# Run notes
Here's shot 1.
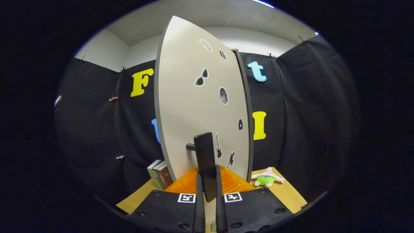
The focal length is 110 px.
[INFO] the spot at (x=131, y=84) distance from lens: 0.869m
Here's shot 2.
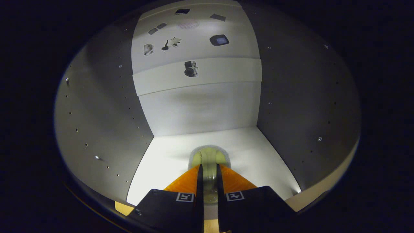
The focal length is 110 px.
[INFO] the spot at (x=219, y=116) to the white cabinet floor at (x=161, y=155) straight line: 0.202m
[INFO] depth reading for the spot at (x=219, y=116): 0.304m
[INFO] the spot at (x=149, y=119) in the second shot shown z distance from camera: 0.290m
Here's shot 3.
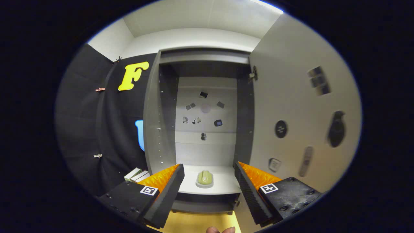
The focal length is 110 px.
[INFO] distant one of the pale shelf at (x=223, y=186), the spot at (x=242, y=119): the spot at (x=242, y=119)
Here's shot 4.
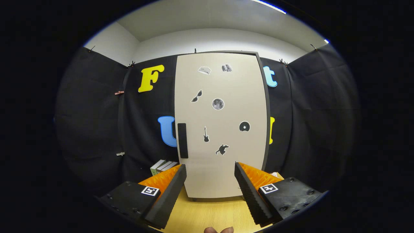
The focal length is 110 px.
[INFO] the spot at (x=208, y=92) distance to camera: 0.375m
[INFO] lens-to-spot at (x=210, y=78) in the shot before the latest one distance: 0.611m
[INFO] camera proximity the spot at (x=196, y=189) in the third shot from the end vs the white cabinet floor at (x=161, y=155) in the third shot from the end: the spot at (x=196, y=189) in the third shot from the end
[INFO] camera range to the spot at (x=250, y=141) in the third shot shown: 0.372m
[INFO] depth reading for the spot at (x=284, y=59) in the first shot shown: 0.750m
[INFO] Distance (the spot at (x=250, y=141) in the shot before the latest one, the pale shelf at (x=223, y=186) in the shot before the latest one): 0.255m
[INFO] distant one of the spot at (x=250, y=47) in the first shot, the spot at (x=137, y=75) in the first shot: the spot at (x=250, y=47) in the first shot
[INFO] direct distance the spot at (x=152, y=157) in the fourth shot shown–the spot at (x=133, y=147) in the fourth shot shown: 0.236m
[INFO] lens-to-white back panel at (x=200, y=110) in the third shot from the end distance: 0.288m
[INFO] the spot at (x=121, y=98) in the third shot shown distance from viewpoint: 0.674m
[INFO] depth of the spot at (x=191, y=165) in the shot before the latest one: 0.586m
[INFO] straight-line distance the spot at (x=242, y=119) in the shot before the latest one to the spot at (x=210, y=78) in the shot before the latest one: 0.353m
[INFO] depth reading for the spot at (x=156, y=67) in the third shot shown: 0.305m
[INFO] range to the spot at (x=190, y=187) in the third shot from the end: 0.082m
